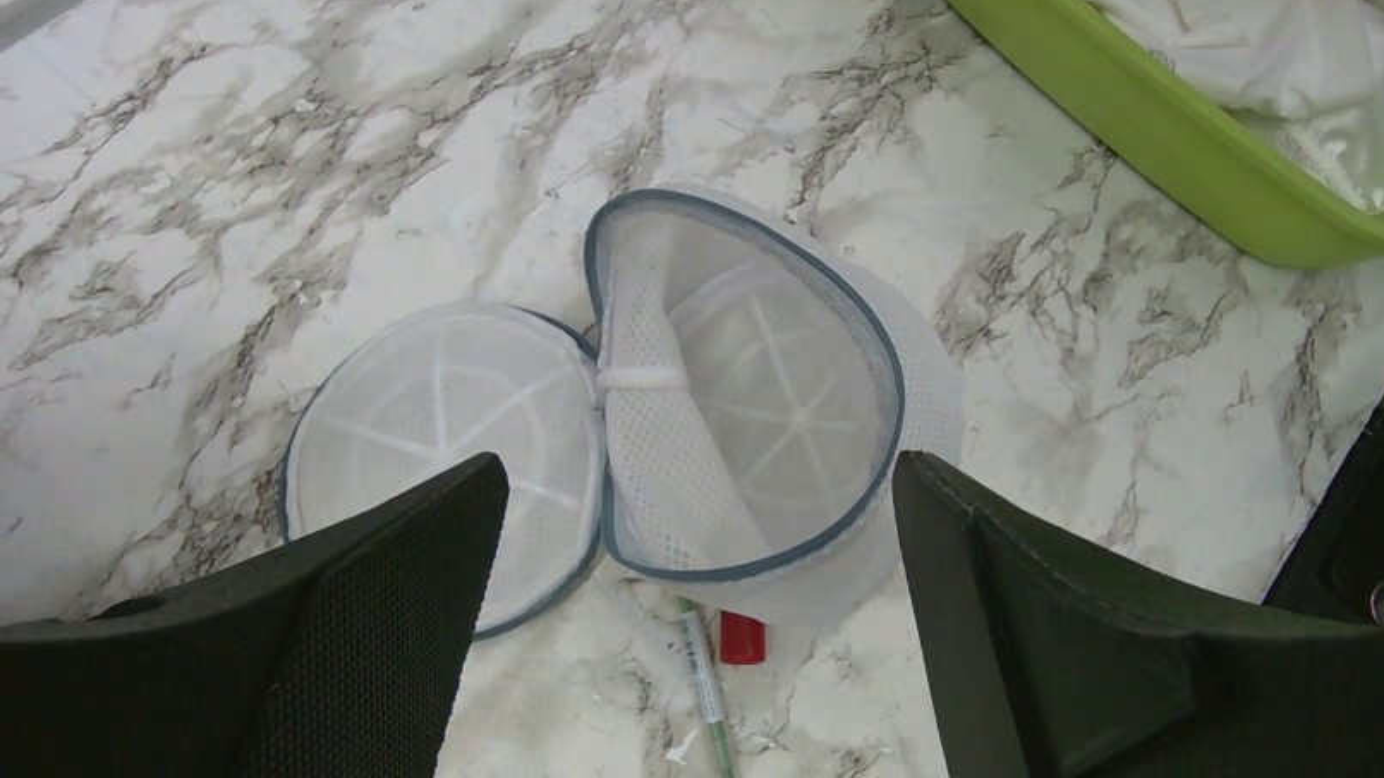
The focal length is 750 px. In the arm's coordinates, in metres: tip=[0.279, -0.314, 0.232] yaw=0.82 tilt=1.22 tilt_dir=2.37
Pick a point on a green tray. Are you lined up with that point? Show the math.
Green tray: at (1180, 141)
Where the gripper would land if it went straight down: (690, 549)
Offset right in the image ≈ 0.253 m
Offset up in the image ≈ 0.210 m
Image right, in the arm's axes = (cos(yaw), sin(yaw)) = (cos(0.82), sin(0.82)) = (0.682, 0.731)
Image up, in the arm's axes = (-sin(yaw), cos(yaw)) = (-0.731, 0.682)
Move = offset right · image right + offset up · image up = 0.253 · (0.682, 0.731) + 0.210 · (-0.731, 0.682) = (0.019, 0.328) m
New position = tip + move = (0.279, -0.314) + (0.019, 0.328) = (0.298, 0.014) m
Length of the move = √(0.019² + 0.328²) = 0.329 m
Lined up (within 0.02 m)? 0.329 ≥ 0.02, so no
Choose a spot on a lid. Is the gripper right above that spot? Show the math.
Lid: at (467, 383)
Where the gripper would land if it went straight down: (690, 549)
Offset right in the image ≈ -0.107 m
Offset up in the image ≈ 0.084 m
Image right, in the arm's axes = (cos(yaw), sin(yaw)) = (cos(0.82), sin(0.82)) = (0.682, 0.731)
Image up, in the arm's axes = (-sin(yaw), cos(yaw)) = (-0.731, 0.682)
Move = offset right · image right + offset up · image up = -0.107 · (0.682, 0.731) + 0.084 · (-0.731, 0.682) = (-0.134, -0.021) m
New position = tip + move = (0.279, -0.314) + (-0.134, -0.021) = (0.145, -0.335) m
Length of the move = √((-0.134)² + (-0.021)²) = 0.136 m
Lined up (within 0.02 m)? 0.136 ≥ 0.02, so no
